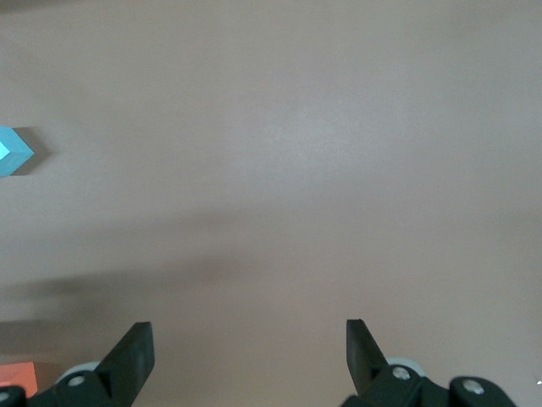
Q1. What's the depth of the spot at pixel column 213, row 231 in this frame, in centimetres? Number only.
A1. 60.6

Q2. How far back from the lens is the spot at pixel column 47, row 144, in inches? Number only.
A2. 22.8

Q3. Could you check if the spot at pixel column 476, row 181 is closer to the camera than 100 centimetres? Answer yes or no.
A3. yes

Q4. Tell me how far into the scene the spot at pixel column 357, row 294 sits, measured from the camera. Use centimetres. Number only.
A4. 62.9

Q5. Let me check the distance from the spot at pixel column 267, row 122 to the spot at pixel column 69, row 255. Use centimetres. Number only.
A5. 43.8

